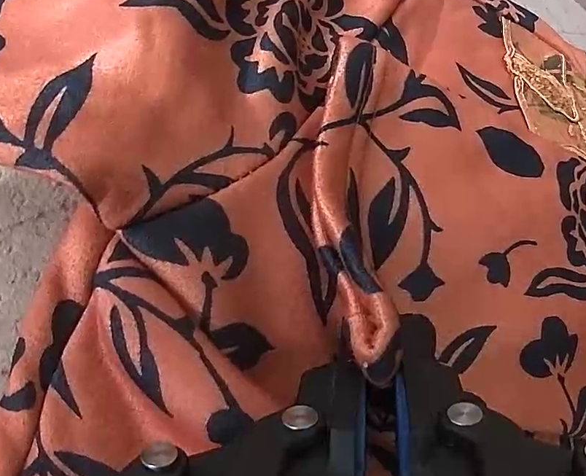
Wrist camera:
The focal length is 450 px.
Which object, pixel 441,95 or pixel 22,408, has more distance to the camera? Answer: It would be pixel 441,95.
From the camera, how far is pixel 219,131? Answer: Looks like 12.1 cm.
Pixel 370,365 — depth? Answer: Looks like 9.7 cm.
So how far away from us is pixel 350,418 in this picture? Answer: About 8.2 cm.
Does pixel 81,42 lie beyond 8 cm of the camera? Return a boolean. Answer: true
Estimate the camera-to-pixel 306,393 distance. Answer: 9.1 cm from the camera.
